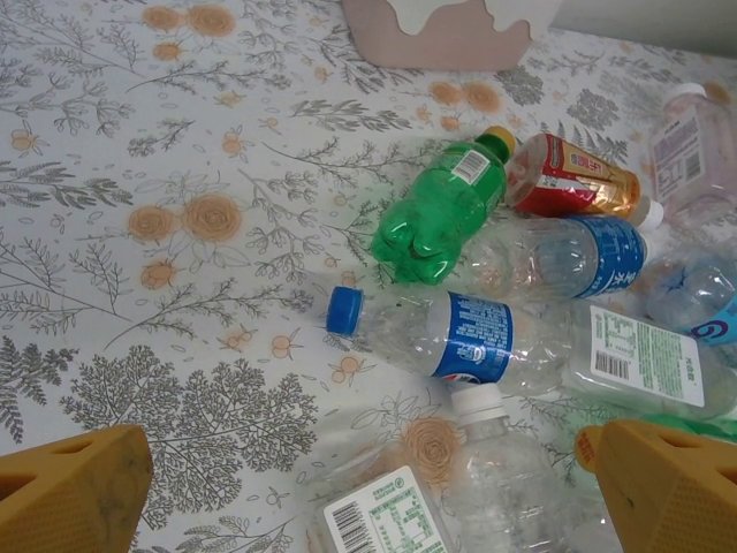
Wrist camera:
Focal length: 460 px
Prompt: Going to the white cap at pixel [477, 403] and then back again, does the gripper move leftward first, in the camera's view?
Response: No.

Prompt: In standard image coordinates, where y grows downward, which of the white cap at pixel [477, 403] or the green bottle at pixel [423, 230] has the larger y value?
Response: The white cap.

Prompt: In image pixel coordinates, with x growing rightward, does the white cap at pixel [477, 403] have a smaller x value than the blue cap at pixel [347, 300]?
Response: No.

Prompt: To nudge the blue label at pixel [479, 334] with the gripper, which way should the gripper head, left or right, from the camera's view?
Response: Right.

